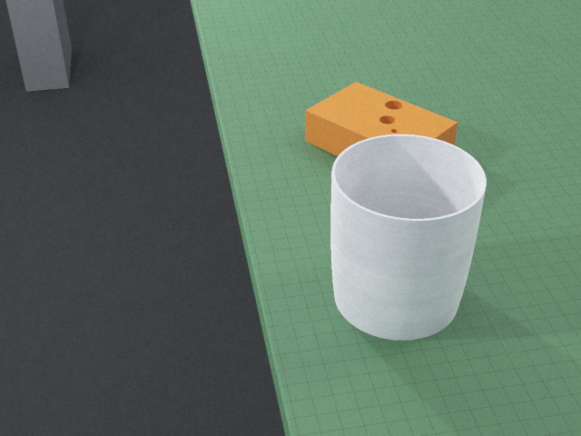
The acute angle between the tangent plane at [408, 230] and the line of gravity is 0°.
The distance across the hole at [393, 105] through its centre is 0.02 m.
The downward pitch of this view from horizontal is 37°.
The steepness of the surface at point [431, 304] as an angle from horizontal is 86°.
